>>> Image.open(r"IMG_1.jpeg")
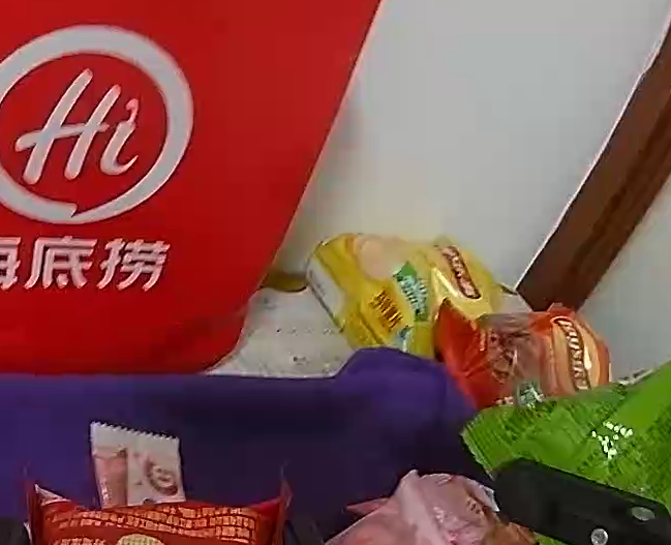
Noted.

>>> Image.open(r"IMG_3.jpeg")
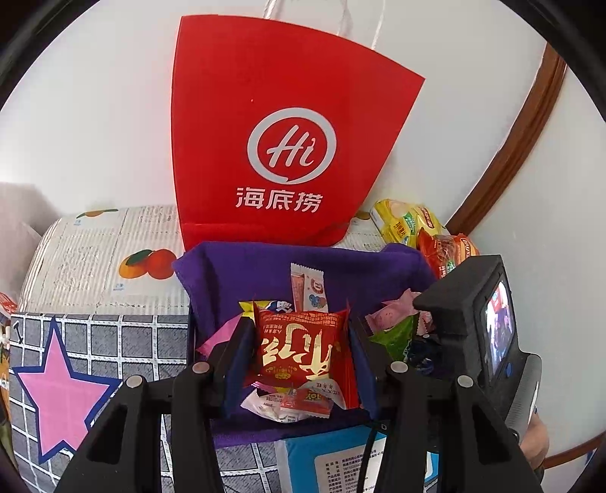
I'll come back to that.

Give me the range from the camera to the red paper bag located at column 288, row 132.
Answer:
0.185 m.
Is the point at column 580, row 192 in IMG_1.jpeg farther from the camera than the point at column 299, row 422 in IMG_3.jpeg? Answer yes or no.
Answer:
Yes.
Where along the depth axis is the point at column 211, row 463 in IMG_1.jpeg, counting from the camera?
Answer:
0.301 m.
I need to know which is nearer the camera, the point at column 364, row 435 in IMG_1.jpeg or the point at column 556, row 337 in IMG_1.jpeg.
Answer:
The point at column 364, row 435 in IMG_1.jpeg.
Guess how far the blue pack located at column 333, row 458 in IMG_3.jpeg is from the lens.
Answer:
0.128 m.
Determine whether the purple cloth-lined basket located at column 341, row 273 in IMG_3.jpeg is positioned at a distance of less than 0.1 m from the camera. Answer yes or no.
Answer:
No.
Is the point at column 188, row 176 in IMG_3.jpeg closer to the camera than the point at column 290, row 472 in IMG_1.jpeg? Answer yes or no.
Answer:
Yes.
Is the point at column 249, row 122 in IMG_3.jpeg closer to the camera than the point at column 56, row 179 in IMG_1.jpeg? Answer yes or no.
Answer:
Yes.
